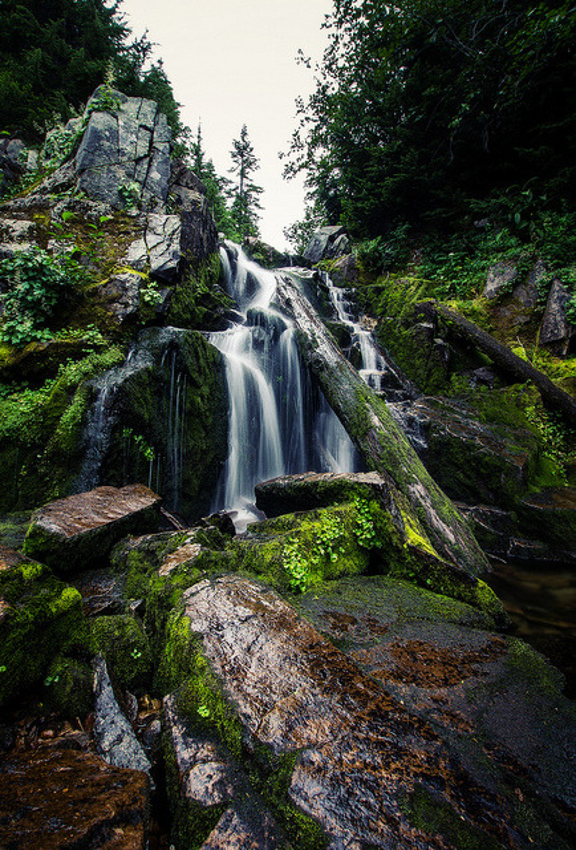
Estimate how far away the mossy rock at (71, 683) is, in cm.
168.2
